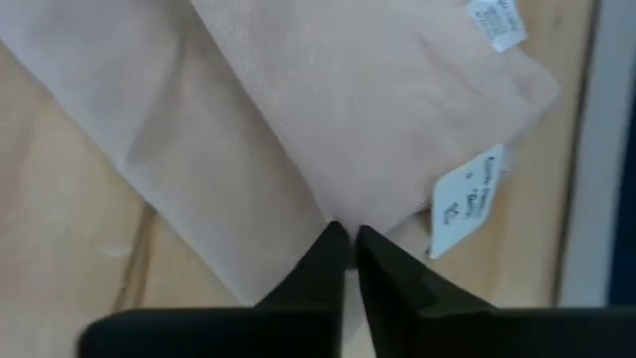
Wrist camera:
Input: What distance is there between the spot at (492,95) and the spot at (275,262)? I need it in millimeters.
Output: 126
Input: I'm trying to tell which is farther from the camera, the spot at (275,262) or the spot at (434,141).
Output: spot at (434,141)
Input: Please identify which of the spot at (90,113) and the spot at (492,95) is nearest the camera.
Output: spot at (90,113)
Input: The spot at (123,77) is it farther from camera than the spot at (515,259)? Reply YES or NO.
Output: NO
